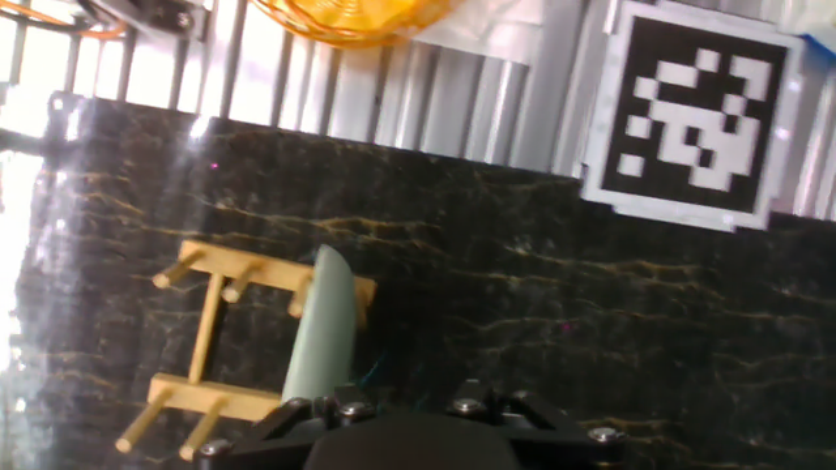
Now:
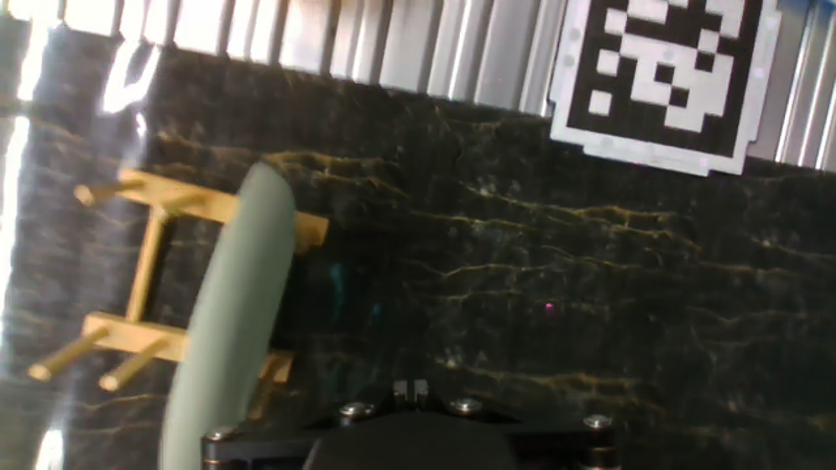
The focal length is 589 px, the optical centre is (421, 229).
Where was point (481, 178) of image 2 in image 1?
[517, 237]
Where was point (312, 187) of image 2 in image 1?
[358, 250]
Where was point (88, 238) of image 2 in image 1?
[150, 304]
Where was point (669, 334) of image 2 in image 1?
[694, 379]
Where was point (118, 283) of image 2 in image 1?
[178, 346]
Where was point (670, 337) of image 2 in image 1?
[696, 382]
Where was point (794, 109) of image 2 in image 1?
[814, 166]
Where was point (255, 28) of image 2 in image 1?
[306, 101]
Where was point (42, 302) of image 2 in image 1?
[107, 364]
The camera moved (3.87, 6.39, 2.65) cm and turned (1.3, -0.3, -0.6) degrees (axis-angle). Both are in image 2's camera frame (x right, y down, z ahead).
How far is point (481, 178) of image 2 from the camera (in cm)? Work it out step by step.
Same point in image 1: (517, 237)
Lens distortion: small
Without the rotation = (517, 237) rotated by (-1.3, 0.3, 0.6) degrees = (520, 251)
Shift in y = 251 - 178 = 73 px
Pixels from centre = 251 - 229 = 22 px
Depth = (focal length * move down - pixels from centre * move ahead) / shift = (589 * 6.39 - 22 * 2.65) / 73 = (3763.71 - 58.3) / 73 = 3705.41 / 73 = 50.8 cm
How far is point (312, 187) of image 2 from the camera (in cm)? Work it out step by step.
Same point in image 1: (358, 250)
Lens distortion: small
Without the rotation = (358, 250) rotated by (-1.3, 0.3, 0.6) degrees = (361, 263)
Shift in y = 263 - 187 = 76 px
Pixels from centre = 263 - 229 = 34 px
Depth = (focal length * move down - pixels from centre * move ahead) / shift = (589 * 6.39 - 34 * 2.65) / 76 = (3763.71 - 90.1) / 76 = 3673.61 / 76 = 48.3 cm
